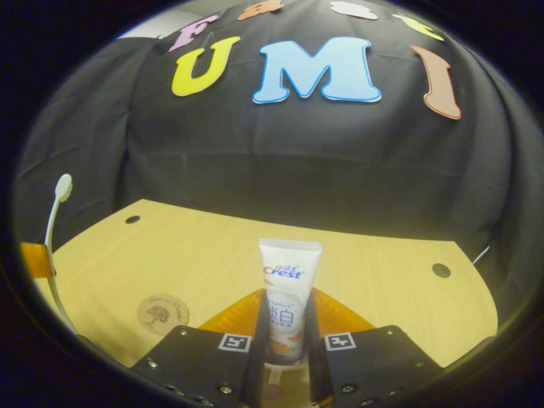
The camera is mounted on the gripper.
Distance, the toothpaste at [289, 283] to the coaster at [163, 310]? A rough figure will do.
22 cm.
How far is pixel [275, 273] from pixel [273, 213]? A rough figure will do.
42 cm.
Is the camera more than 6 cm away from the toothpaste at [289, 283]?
Yep.
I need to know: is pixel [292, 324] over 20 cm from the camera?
Nope.
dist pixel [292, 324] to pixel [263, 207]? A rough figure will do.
44 cm.
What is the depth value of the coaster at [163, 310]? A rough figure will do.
19 cm.
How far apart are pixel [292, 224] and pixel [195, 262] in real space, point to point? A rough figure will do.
30 cm.
